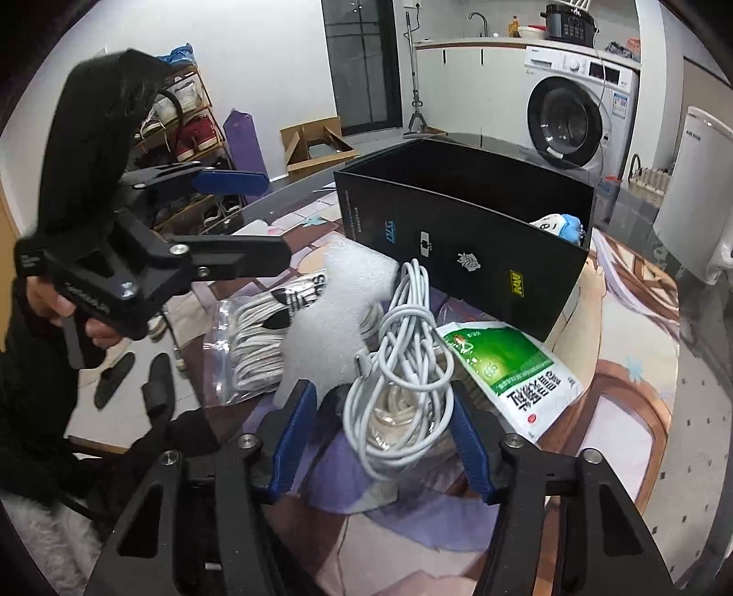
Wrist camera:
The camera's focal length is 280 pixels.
Estimate the camera's range to the spot at (593, 344).
(a) 32.0 cm
(b) 15.4 cm

b

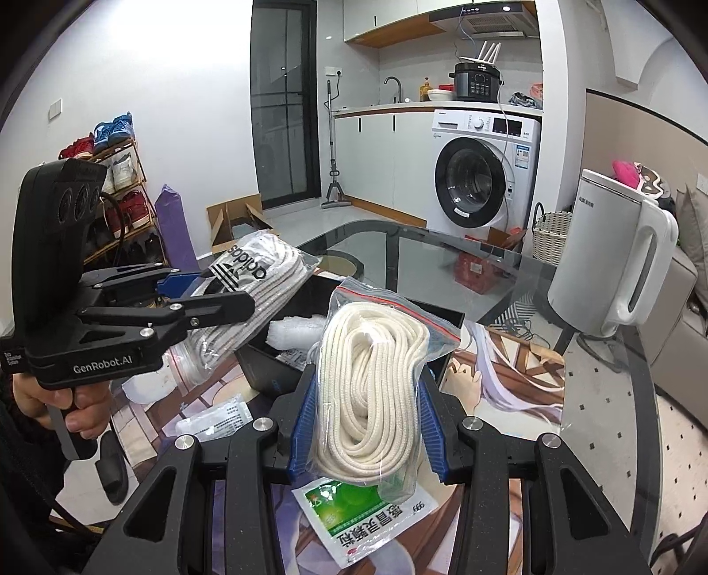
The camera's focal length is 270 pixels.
Estimate the camera's range to the printed mat at (509, 380).
(a) 25.3 cm
(b) 221.0 cm
(c) 107.3 cm
(d) 52.1 cm

a

